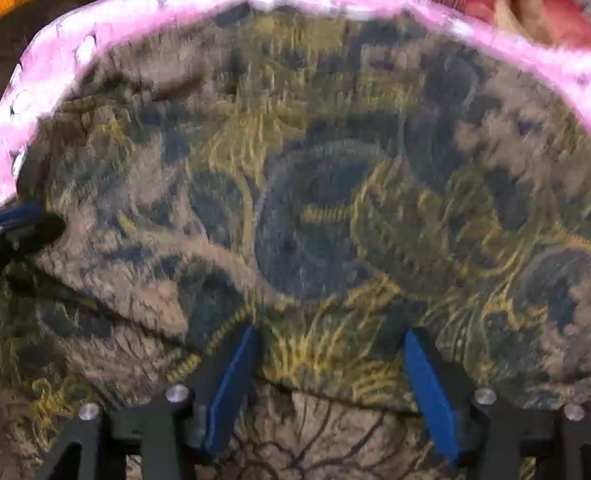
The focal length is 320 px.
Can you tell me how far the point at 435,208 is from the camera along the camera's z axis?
13.3 cm

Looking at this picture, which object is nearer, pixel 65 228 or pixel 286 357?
pixel 286 357

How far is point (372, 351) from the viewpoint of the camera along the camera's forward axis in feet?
0.36

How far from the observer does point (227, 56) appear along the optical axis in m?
0.20

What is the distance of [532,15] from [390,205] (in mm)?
762

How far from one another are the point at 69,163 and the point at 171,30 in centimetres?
15.5

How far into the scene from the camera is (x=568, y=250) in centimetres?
11.6

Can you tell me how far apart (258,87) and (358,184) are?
0.10 meters

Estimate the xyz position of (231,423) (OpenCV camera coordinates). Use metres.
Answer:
(-0.019, 0.050, 0.076)

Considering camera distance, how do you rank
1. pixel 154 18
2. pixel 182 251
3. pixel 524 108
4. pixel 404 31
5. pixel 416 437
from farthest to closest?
pixel 154 18
pixel 404 31
pixel 524 108
pixel 182 251
pixel 416 437

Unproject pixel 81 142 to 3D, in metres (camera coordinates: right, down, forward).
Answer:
(-0.145, -0.066, 0.170)

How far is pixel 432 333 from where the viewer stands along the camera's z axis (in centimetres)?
11.0

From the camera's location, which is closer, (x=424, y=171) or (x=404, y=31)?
(x=424, y=171)

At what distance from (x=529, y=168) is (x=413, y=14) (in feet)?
0.57

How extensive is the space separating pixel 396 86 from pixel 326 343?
0.504ft

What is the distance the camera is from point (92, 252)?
136mm

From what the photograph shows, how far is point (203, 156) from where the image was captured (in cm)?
15.9

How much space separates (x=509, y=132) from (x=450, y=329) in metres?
0.13

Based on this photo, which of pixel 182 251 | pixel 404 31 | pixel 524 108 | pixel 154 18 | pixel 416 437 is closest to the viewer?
pixel 416 437

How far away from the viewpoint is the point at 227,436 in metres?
0.07

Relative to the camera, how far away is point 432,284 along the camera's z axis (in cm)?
11.9

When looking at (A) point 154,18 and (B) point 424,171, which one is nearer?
(B) point 424,171

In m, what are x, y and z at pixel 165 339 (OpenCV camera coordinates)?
(-0.053, 0.039, 0.115)
